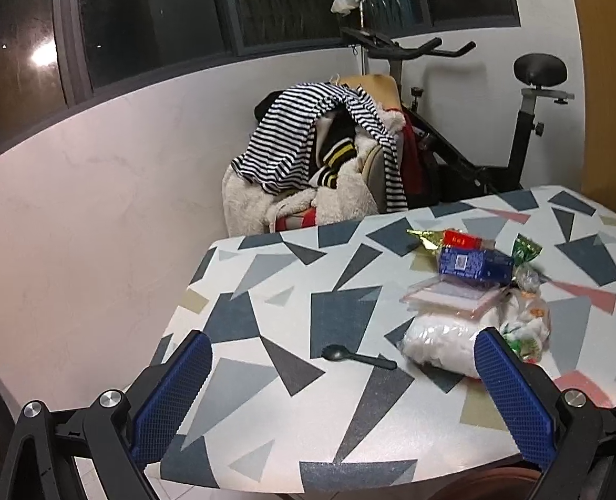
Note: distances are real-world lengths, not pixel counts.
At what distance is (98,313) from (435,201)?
55.91 inches

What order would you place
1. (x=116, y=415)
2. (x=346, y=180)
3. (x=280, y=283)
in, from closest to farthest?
(x=116, y=415) → (x=280, y=283) → (x=346, y=180)

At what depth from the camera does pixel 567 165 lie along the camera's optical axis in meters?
1.002

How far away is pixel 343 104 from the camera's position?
93.7 cm

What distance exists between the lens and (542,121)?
1005mm

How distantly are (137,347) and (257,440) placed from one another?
102.3 centimetres

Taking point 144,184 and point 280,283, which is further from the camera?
point 144,184

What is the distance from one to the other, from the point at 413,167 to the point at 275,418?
1.000 metres

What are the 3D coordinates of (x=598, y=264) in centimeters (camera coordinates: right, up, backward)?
(48.6, -3.2, -38.1)

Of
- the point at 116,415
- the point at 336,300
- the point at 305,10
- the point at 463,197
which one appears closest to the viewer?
the point at 116,415

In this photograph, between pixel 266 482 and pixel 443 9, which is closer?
pixel 266 482

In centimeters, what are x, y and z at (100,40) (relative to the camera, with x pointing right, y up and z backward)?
(-83.1, 78.4, -86.0)

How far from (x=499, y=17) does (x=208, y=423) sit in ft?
5.565

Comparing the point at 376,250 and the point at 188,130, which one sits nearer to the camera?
the point at 376,250

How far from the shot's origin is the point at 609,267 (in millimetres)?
364

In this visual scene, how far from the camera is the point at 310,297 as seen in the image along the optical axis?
1.767 ft

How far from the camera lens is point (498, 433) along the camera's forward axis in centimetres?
24.9

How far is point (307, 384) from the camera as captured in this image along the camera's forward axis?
0.380 m

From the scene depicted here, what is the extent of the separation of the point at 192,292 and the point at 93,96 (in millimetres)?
918

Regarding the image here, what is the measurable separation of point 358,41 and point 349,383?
126.4 cm

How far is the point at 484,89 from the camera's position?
3.768 feet

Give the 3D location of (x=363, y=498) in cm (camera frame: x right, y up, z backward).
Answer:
(11.7, -60.3, -60.4)

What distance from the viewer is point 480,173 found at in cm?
95.1
